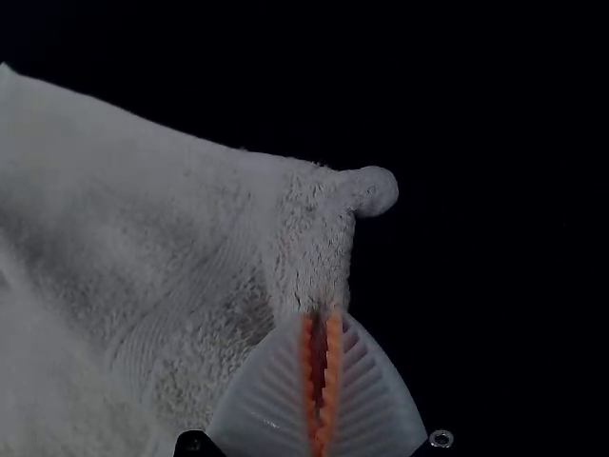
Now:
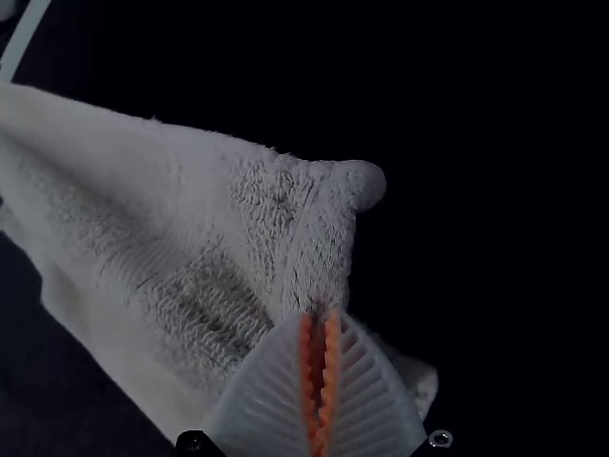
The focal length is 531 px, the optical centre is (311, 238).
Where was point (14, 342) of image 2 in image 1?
out of view
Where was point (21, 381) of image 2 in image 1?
out of view
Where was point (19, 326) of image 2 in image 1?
out of view
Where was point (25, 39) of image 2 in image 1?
out of view
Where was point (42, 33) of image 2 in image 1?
out of view
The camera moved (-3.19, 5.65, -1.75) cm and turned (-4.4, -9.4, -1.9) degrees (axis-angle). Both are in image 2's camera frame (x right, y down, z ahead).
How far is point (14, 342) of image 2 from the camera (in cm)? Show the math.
Same point in image 1: out of view, so can't triangulate
Depth ≈ 37.3 cm
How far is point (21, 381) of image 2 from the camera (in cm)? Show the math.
Same point in image 1: out of view, so can't triangulate
Depth ≈ 35.6 cm
